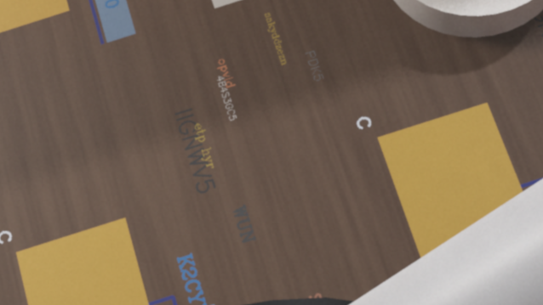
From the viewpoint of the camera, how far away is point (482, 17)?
2.083ft

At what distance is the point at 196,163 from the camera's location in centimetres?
64.7

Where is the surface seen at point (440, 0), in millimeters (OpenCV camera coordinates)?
(83, -75, 638)

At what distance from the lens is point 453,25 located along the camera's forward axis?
64.7cm

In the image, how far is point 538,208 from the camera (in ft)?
1.033

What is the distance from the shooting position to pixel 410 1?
64.7cm

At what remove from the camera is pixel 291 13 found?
67.1cm

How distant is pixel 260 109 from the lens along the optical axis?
65.4cm

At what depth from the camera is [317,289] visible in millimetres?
618

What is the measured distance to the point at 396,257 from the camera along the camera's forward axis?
2.031 feet

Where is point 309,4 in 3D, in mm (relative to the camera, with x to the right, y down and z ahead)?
(20, -77, 672)
